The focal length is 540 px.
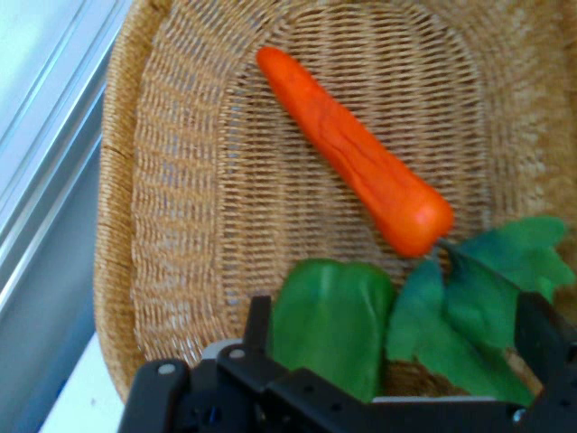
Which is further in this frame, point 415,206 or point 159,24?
point 159,24

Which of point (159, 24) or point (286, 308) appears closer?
point (286, 308)

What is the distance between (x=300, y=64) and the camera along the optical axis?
1.158 ft

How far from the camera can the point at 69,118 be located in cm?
44.7

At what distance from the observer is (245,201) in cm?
36.1

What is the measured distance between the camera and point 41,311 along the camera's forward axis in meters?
0.533

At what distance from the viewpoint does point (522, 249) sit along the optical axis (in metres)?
0.274

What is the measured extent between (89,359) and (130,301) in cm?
11.1

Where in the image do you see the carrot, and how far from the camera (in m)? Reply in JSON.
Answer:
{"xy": [362, 171], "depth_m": 0.314}

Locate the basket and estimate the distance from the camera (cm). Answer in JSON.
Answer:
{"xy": [162, 198], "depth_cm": 34.4}

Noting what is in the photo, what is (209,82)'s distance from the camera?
37.4cm

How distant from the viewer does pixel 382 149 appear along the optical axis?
0.316m

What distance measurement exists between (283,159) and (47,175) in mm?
210

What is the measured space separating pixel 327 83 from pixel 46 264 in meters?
0.300

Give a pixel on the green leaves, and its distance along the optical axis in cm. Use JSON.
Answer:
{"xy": [335, 326], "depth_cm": 27.2}

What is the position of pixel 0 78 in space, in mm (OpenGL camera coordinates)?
(-241, 116, -462)

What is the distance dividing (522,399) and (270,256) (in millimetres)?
162

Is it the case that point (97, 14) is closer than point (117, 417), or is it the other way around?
point (117, 417)

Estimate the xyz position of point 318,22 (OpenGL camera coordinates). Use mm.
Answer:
(21, 134, -378)

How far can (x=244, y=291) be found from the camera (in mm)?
349
